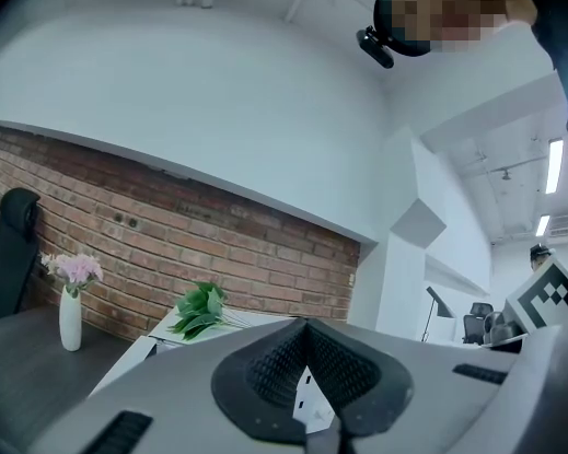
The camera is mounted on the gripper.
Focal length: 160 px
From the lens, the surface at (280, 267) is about 0.70 metres away.
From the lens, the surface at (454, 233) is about 1.24 metres away.
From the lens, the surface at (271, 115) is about 0.66 metres away.
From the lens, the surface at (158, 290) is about 0.52 metres away.
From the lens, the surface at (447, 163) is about 1.52 metres away.
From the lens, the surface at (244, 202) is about 0.69 metres away.
